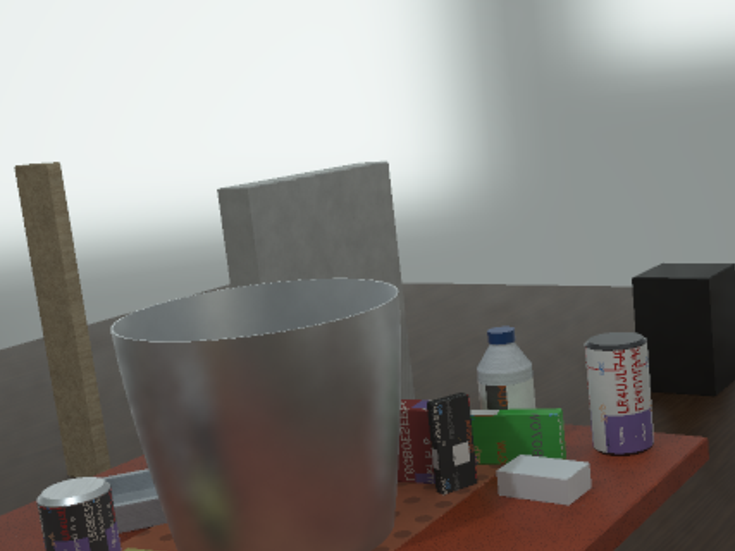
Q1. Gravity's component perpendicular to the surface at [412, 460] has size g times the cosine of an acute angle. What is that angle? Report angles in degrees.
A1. Approximately 90 degrees.

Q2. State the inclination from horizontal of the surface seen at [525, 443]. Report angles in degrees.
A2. Approximately 90 degrees.

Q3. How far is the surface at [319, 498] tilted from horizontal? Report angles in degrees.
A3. Approximately 81 degrees.

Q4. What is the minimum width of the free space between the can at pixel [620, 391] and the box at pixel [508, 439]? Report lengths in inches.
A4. Approximately 1.4 in.

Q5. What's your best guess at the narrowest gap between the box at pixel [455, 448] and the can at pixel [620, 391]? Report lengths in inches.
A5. Approximately 5.6 in.

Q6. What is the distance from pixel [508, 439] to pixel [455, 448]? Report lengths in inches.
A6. Approximately 3.3 in.

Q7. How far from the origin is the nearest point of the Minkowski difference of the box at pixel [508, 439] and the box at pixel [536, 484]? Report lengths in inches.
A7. Approximately 1.5 in.

